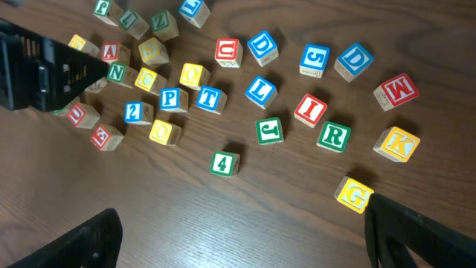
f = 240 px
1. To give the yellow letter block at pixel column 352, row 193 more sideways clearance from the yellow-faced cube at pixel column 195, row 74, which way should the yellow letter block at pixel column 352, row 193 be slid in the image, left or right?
right
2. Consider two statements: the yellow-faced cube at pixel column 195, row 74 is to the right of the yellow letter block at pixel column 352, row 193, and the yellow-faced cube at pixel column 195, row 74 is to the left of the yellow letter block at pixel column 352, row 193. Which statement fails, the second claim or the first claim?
the first claim
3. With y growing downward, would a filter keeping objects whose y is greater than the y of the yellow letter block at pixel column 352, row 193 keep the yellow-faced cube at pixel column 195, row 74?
no
